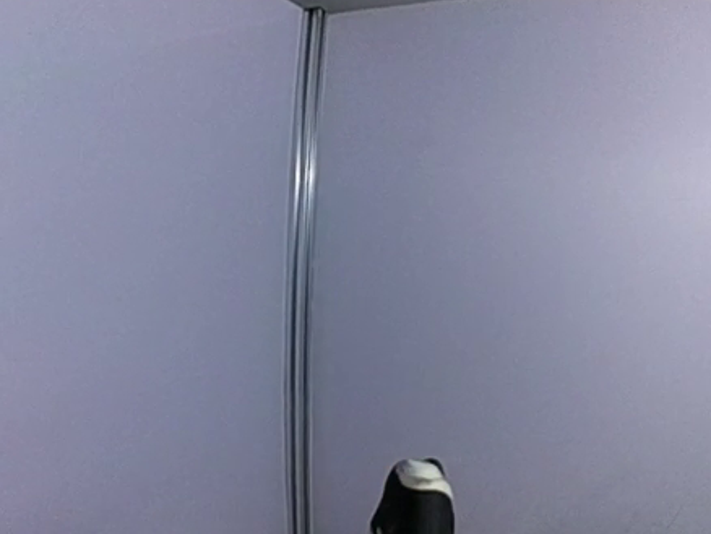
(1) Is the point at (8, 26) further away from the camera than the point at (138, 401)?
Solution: no
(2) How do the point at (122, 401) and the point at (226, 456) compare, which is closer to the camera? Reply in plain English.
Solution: The point at (122, 401) and the point at (226, 456) differ in depth, and the closer of them is the point at (122, 401).
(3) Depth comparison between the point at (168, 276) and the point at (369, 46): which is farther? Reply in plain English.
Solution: Measured from the camera, the farther of the point at (168, 276) and the point at (369, 46) is the point at (369, 46).
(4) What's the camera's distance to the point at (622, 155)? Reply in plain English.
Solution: The distance between the lens and the point at (622, 155) is 64.7 cm.
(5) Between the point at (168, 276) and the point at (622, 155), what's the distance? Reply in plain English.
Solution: Straight-line distance, the point at (168, 276) to the point at (622, 155): 59.2 cm.
